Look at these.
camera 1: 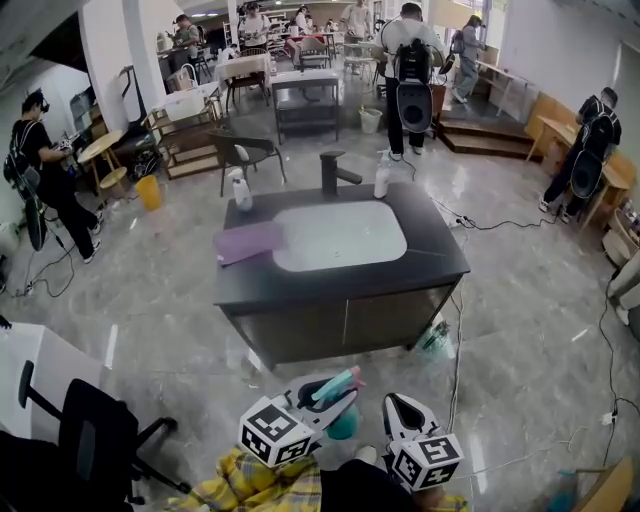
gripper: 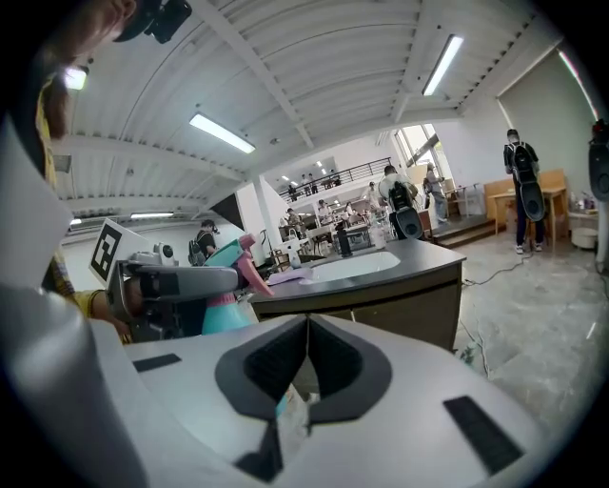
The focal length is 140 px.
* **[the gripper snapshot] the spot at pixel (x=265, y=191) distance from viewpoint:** 3.5 metres.
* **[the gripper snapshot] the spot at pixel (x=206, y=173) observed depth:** 2.8 metres.
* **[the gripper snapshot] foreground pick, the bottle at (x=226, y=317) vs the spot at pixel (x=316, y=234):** The bottle at (x=226, y=317).
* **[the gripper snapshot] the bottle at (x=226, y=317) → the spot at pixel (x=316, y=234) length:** 3.6 metres.
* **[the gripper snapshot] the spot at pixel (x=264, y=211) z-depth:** 3.5 metres.
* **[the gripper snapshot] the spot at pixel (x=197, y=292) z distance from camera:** 0.1 metres.
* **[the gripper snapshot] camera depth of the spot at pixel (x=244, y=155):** 2.7 metres.
